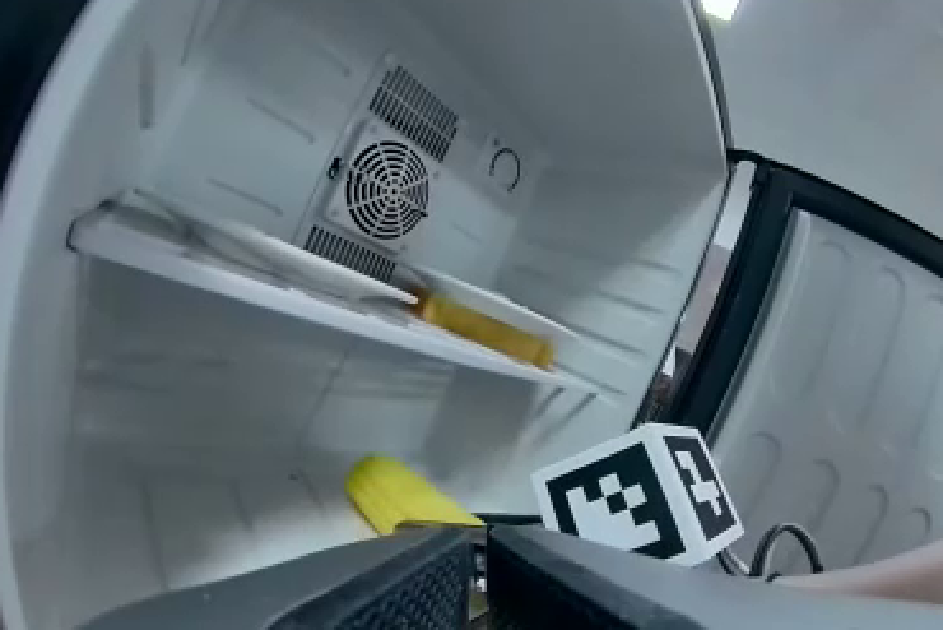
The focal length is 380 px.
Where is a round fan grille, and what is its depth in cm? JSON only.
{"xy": [393, 190], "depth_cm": 29.9}
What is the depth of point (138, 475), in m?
0.195
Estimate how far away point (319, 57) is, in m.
0.230
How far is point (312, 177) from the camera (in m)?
0.260
